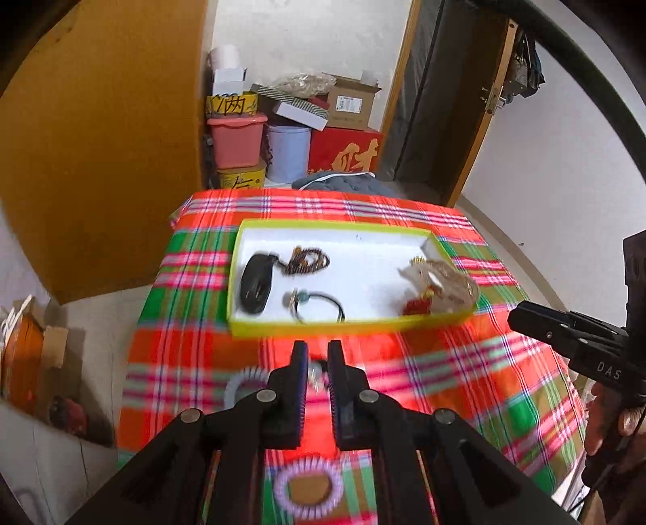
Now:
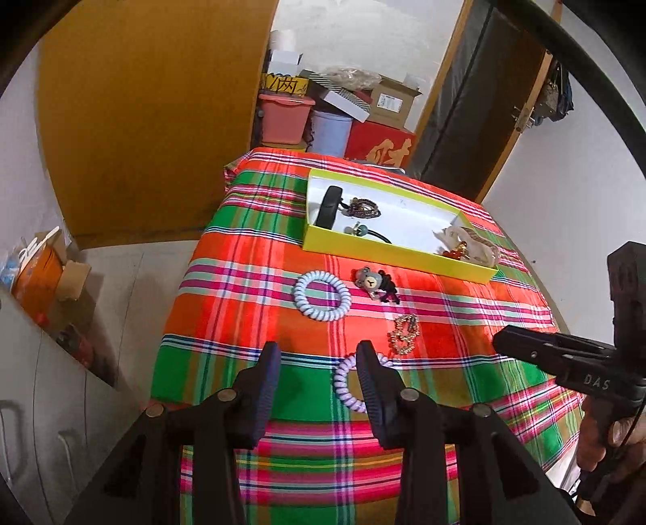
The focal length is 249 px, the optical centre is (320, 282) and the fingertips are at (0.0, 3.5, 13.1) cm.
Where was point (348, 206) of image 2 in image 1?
[287, 265]
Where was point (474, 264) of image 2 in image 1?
[446, 313]
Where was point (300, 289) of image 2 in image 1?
[230, 392]
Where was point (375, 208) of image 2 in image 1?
[322, 256]
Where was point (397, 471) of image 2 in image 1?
out of view
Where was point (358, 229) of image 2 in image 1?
[296, 297]
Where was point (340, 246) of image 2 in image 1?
[272, 332]
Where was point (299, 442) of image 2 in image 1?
out of view
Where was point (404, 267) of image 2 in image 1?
[358, 334]
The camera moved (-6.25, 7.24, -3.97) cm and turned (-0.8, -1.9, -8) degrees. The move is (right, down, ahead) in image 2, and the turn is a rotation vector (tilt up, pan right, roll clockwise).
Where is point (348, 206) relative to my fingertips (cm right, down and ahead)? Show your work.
Match in image 1: (287, 265)
Lens distortion: small
With the camera's turn undone = (287, 265) rotated by (0.8, 1.9, 8) degrees = (298, 258)
Parallax in y = 258 − 206 = 52 px
Pixels from centre = 258 − 282 = -24 px
Depth = (focal length × move down − pixels from centre × move ahead) / parallax = (249 × 7.24 − (-24) × (-3.97)) / 52 = (1802.76 − 95.28) / 52 = 1707.48 / 52 = 32.8 cm
Right of the camera ≈ 3.8 cm
Down from the camera ≈ -10.2 cm
Offset = (right, down, depth) − fingertips = (3.8, -10.2, 32.8) − (0.0, 3.5, 13.1) = (3.8, -13.7, 19.7) cm
Would closing now pinch that exact spot? no
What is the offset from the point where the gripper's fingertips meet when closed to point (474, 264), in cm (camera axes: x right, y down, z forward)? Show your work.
Match in image 1: (446, 313)
Lens distortion: too large to triangulate
Depth ≈ 28.0 cm
Right of the camera ≈ 20.1 cm
Down from the camera ≈ -2.3 cm
Offset = (right, down, depth) − fingertips = (20.1, -2.3, 28.0) − (0.0, 3.5, 13.1) = (20.1, -5.8, 14.9) cm
Would closing now pinch that exact spot? no
